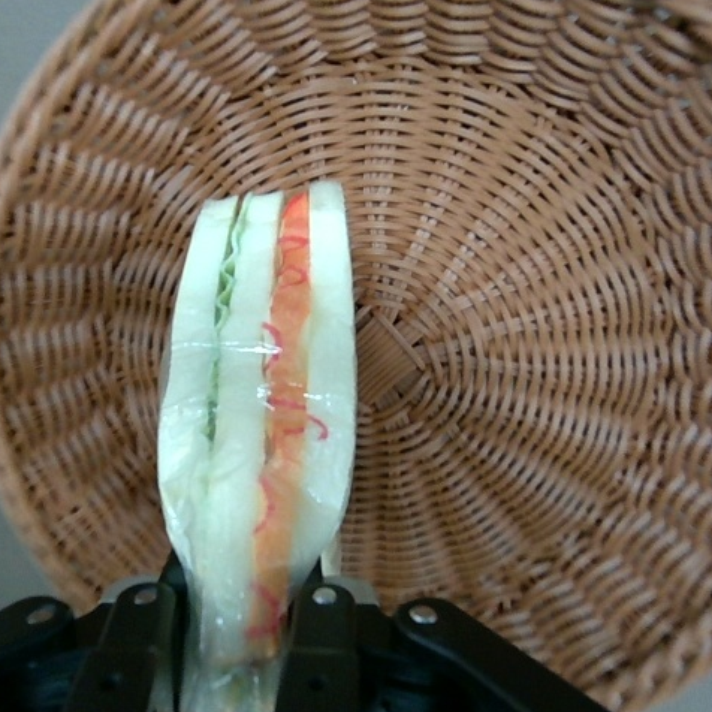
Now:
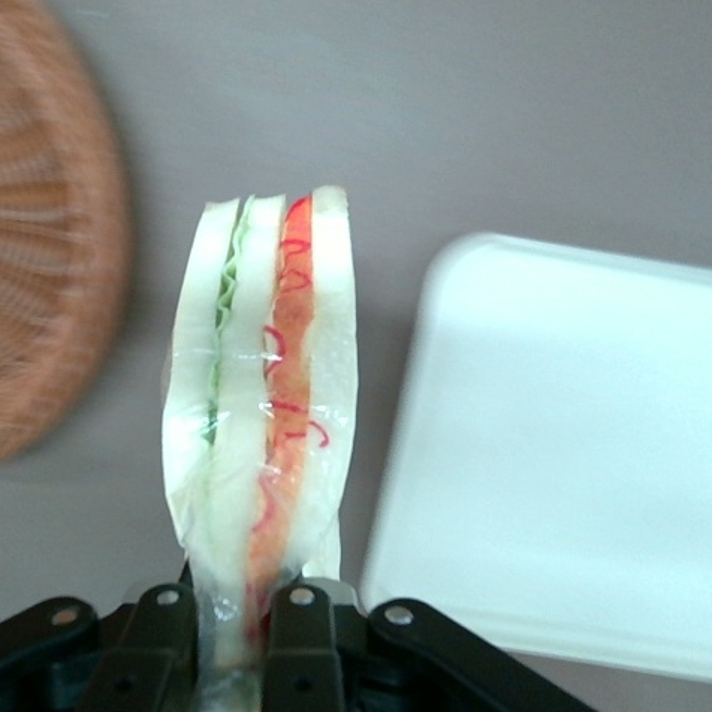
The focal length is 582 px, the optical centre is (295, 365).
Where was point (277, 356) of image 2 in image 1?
moved
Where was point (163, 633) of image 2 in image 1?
on the gripper
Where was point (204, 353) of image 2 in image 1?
moved
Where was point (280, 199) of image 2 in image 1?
moved
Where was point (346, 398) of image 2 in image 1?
moved
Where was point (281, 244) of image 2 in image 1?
moved
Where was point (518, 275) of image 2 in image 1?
out of view
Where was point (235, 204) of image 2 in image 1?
moved
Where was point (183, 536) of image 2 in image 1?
moved
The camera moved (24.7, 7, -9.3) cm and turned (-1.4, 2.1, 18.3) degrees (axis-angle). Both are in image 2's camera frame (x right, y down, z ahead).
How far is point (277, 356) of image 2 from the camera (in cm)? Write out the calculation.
Same point in image 1: it moved, so can't triangulate
Depth ≈ 14.4 cm
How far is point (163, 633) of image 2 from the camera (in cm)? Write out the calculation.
Same point in image 1: it moves with the camera, so can't triangulate
Depth ≈ 10.5 cm
